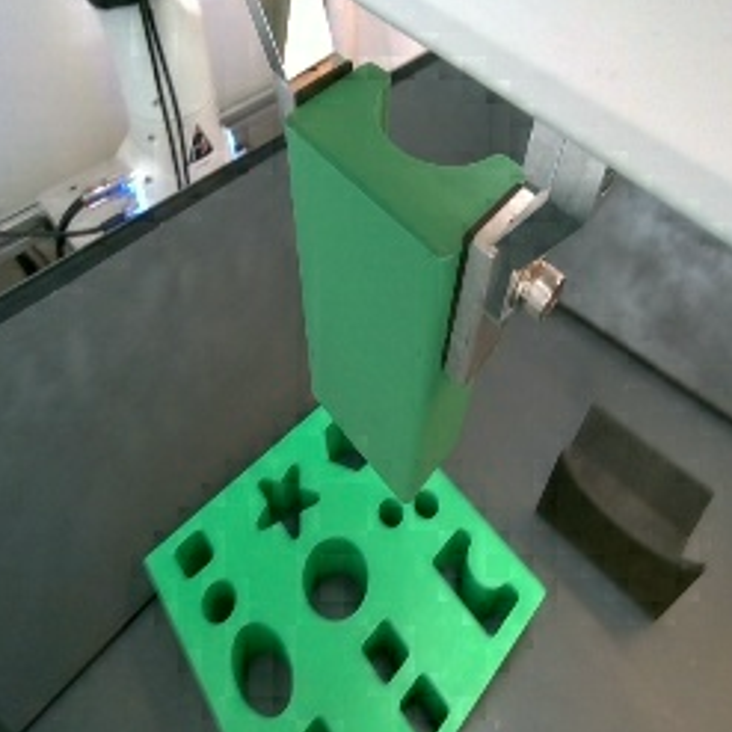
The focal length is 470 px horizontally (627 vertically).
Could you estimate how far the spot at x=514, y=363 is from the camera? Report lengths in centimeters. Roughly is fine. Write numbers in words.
Fifty-six centimetres.
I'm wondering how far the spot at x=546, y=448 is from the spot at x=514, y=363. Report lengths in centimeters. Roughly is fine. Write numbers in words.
Ten centimetres.
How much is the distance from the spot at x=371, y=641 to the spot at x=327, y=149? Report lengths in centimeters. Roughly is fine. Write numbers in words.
Thirty-one centimetres.
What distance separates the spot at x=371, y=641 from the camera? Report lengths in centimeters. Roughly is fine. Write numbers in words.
Thirty-five centimetres.
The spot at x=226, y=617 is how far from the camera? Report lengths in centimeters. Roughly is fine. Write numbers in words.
Thirty-eight centimetres.
